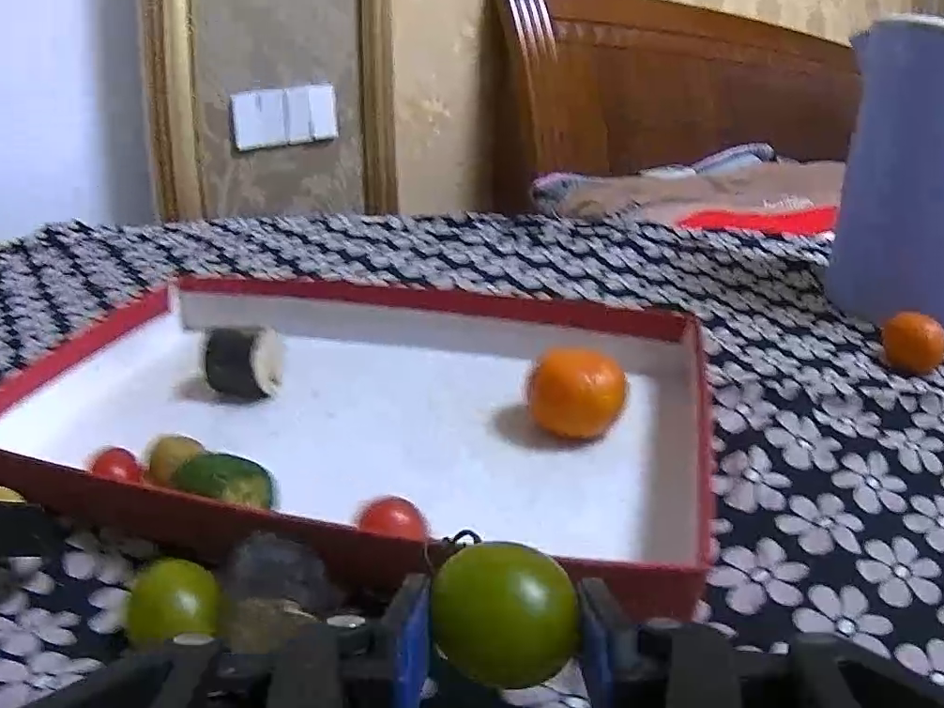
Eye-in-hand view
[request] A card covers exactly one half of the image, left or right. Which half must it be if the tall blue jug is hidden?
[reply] right
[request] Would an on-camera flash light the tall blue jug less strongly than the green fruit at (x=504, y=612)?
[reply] yes
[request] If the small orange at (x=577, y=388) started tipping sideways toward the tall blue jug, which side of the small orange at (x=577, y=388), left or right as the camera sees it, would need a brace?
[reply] right
